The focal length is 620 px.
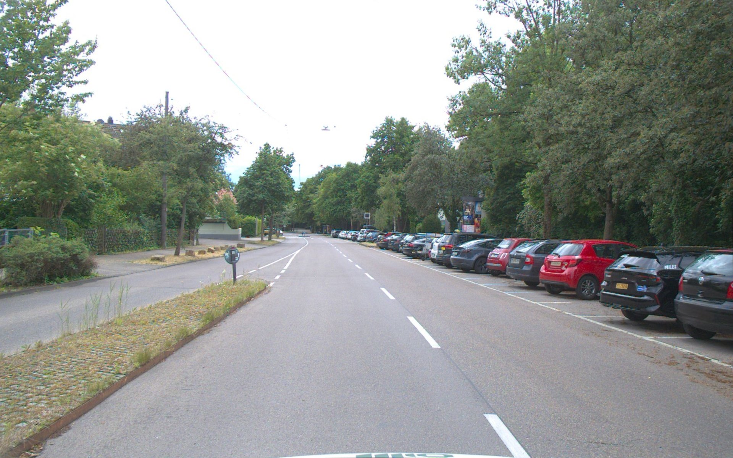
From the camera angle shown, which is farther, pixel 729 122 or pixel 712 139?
pixel 712 139

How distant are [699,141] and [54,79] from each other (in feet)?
47.3

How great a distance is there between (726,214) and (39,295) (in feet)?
77.4

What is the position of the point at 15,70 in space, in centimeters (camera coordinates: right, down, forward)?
(-796, -330, 1376)

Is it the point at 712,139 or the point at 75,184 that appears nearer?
the point at 712,139

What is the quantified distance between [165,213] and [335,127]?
37.2 ft

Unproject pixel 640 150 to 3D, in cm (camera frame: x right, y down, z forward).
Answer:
(719, -191, 1658)

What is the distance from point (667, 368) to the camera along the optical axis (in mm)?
7508

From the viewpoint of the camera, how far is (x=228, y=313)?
10458 millimetres

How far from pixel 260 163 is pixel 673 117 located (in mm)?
52989

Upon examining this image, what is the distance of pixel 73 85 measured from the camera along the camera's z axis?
1408 cm

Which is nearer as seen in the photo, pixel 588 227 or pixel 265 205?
pixel 588 227

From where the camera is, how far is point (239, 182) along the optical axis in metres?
70.7

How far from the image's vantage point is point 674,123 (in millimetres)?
12261

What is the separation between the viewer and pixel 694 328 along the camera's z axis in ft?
32.4

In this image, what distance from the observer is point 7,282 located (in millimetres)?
15474

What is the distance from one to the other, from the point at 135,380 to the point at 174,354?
1.27 meters

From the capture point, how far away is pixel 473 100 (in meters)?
28.7

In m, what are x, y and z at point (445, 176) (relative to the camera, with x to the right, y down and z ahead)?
(6.26, -3.98, 53.15)

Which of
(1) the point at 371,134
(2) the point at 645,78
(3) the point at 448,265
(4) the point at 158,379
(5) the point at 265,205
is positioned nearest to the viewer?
(4) the point at 158,379

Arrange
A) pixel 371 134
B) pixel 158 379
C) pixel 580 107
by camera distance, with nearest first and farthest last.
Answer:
pixel 158 379, pixel 580 107, pixel 371 134

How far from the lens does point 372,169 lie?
76690 millimetres

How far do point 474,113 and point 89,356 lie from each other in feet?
78.1
